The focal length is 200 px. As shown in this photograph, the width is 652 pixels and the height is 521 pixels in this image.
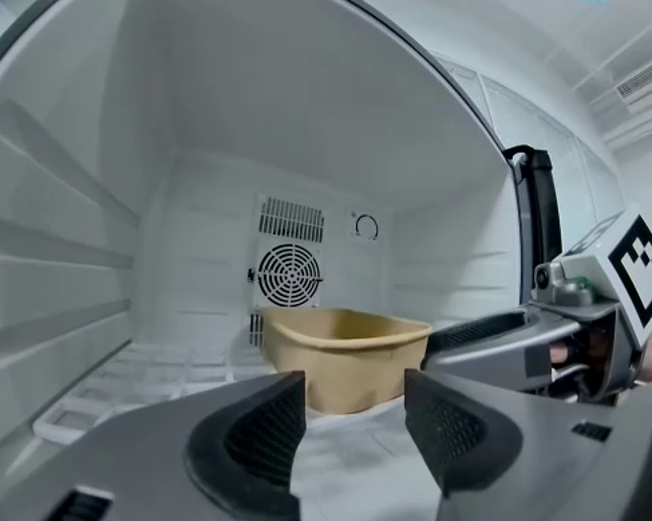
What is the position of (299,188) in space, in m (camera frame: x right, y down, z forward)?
(-0.039, -0.102, 0.282)

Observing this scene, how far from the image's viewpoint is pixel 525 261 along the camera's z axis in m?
0.163

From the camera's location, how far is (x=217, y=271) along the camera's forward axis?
227 mm

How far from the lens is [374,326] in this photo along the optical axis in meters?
0.159

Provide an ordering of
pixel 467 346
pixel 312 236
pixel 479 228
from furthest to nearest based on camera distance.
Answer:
pixel 312 236 > pixel 479 228 > pixel 467 346

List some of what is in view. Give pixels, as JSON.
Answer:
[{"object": "white fridge", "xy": [48, 256]}, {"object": "tan container", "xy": [343, 350]}]

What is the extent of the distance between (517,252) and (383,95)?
0.212m

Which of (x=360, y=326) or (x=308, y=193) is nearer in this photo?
(x=360, y=326)

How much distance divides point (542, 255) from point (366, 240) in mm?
249

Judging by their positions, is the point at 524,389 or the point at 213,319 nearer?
the point at 524,389

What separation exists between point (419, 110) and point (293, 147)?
0.136 meters

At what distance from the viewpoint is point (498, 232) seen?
186 millimetres

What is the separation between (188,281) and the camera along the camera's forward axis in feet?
0.693

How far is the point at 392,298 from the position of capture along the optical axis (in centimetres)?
32.3

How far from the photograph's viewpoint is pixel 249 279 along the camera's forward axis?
240 mm

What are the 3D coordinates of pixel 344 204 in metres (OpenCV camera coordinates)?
(0.028, -0.089, 0.312)

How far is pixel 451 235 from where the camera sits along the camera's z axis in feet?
0.795

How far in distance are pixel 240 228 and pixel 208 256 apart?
50 millimetres
